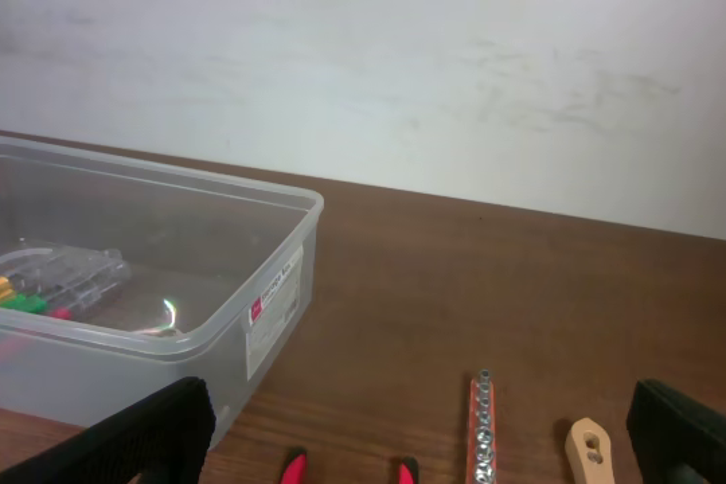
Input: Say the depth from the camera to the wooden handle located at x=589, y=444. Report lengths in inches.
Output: 11.1 inches
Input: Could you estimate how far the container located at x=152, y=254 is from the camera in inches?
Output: 15.9 inches
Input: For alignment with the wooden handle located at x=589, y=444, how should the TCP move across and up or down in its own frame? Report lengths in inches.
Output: right: 4.3 inches / down: 6.6 inches
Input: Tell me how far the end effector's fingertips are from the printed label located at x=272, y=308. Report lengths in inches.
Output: 8.1 inches
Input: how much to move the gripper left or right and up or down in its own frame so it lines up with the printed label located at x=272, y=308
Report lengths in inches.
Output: left: 3.7 inches / down: 3.3 inches
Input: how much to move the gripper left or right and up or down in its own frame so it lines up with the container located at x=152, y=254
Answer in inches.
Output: left: 9.9 inches / down: 4.3 inches
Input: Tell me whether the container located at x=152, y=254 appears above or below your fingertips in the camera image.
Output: above
